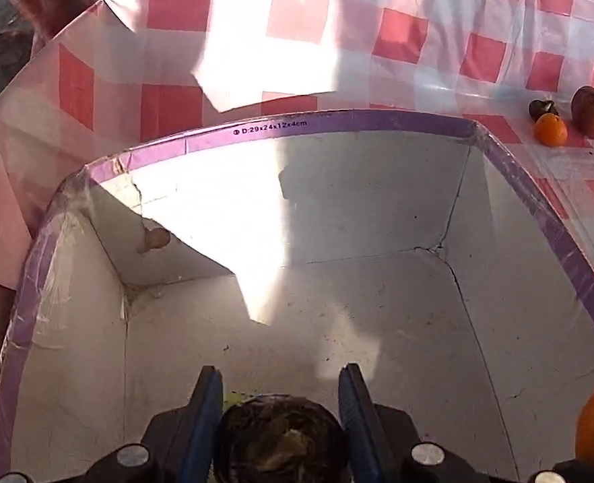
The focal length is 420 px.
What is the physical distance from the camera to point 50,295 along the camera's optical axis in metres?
0.177

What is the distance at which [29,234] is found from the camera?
0.591 feet

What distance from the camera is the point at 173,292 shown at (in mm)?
291

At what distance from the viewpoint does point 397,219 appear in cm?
28.3

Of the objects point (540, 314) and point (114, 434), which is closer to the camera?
point (540, 314)

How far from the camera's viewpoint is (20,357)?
0.146 m

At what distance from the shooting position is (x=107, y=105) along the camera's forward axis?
1.016ft

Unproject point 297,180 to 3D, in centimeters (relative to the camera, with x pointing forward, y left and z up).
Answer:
(25.4, 0.0, 3.7)

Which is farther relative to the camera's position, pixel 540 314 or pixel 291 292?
pixel 291 292

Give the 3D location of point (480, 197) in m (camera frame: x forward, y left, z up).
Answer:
(0.238, -0.113, 0.028)

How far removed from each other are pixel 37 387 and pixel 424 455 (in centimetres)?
16.6

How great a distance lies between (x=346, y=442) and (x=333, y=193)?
18.4cm

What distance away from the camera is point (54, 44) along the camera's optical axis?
23.2 cm

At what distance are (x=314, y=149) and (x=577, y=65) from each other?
1.503 ft

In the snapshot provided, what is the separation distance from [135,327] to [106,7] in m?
0.286

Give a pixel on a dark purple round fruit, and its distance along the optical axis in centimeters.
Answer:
(283,467), 9.0 centimeters

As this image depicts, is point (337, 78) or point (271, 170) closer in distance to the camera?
point (271, 170)

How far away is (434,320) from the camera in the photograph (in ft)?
0.885
